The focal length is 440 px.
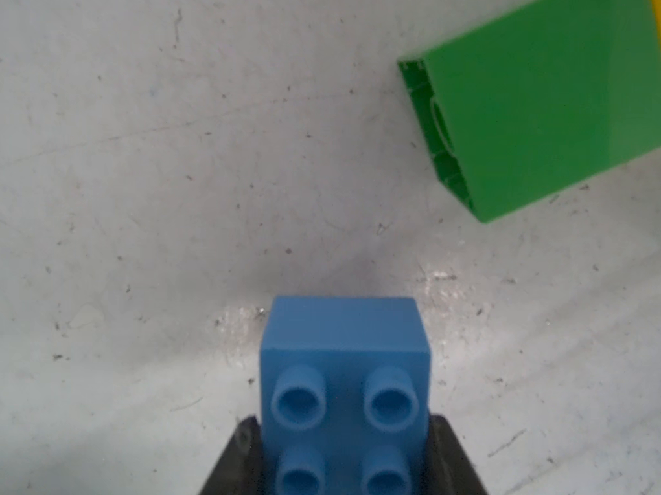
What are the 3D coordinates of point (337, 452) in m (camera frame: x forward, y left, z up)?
(0.087, -0.002, -0.035)

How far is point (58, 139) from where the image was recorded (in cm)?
10.4

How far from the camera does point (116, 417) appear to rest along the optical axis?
132 millimetres

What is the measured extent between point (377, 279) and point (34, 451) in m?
0.109

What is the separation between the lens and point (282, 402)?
83 mm

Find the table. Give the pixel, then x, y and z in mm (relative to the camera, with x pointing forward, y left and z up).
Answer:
[9, 72], at (99, 74, 38)

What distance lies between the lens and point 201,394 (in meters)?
0.130

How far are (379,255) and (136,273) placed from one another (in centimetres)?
6.3

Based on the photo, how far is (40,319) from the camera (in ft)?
0.396

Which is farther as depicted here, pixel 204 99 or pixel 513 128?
pixel 204 99

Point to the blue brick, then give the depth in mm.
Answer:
(346, 387), 84 mm

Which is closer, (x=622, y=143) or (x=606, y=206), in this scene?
(x=622, y=143)

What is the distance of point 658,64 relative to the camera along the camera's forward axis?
70 mm

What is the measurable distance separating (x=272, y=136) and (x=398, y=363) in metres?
0.057

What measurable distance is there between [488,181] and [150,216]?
0.267ft

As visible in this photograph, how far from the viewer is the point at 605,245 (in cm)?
11.5

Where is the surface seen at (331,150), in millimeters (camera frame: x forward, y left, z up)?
(106, 0, 23)

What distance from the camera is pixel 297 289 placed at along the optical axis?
0.390 ft

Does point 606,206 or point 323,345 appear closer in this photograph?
point 323,345
